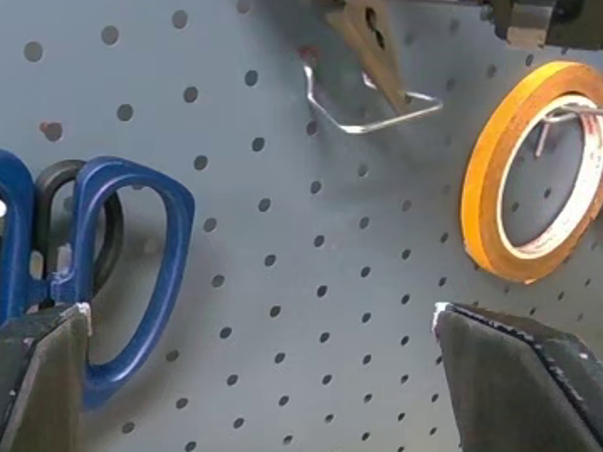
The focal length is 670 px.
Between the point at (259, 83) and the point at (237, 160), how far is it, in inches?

about 1.1 in

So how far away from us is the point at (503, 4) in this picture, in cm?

about 16.8 cm

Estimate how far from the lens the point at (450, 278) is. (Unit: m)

about 0.340 m

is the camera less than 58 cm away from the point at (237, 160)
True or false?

true

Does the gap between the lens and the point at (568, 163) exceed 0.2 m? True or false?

true

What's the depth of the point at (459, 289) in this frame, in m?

about 0.347 m

